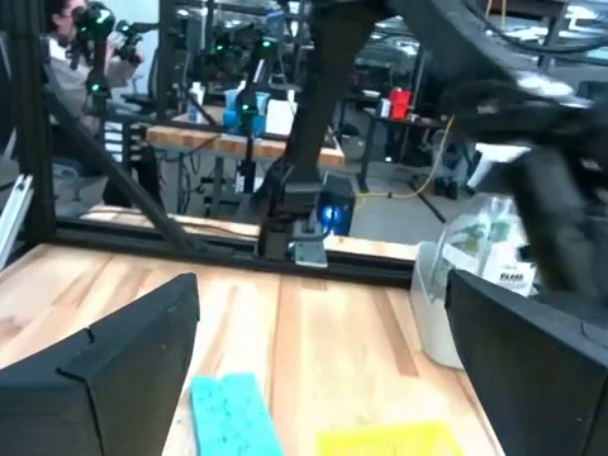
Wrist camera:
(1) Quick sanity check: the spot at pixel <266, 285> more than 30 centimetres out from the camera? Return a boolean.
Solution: true
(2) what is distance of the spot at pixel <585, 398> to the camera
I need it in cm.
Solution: approx. 6.4 centimetres
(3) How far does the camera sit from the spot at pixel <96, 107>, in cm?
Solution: approx. 164.7 centimetres
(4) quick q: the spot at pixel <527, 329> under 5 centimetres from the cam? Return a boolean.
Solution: false
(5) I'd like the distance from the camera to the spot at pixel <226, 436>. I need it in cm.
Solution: approx. 33.7 centimetres
